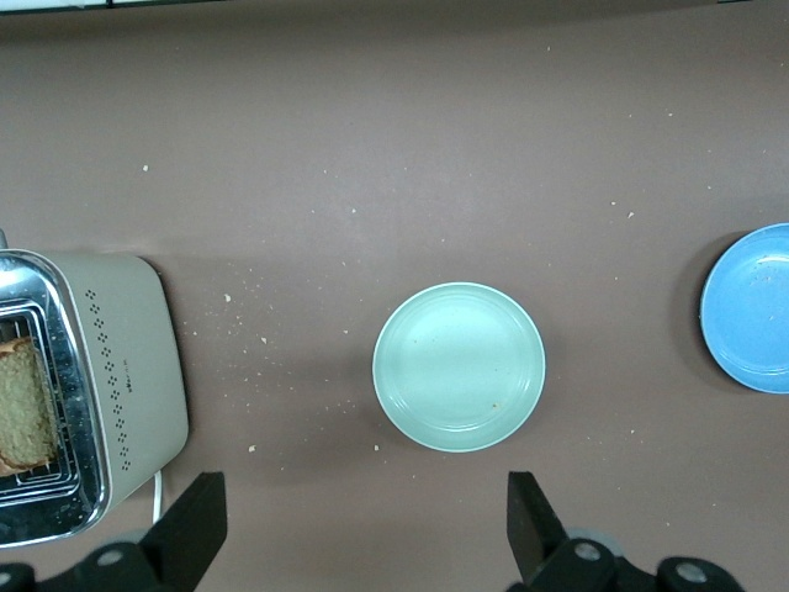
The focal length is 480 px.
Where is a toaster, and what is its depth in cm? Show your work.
Location: (91, 311)
Edges: (94, 254), (94, 524)
Size in the image = 524 - 254 = 270 px
Actual size ~ 24.4 cm
Distance = focal length * actual size / size in the image = 480 * 24.4 / 270 = 43.4 cm
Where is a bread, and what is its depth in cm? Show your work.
Location: (28, 432)
Edges: (28, 337), (28, 470)
Size in the image = 470 - 337 = 133 px
Actual size ~ 10.7 cm
Distance = focal length * actual size / size in the image = 480 * 10.7 / 133 = 38.6 cm
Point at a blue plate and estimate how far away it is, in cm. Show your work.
Location: (746, 290)
Edges: (744, 237), (744, 384)
Size in the image = 384 - 237 = 147 px
Actual size ~ 17.2 cm
Distance = focal length * actual size / size in the image = 480 * 17.2 / 147 = 56.2 cm
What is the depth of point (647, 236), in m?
0.563
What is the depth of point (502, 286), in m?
0.566
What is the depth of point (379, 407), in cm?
57.6
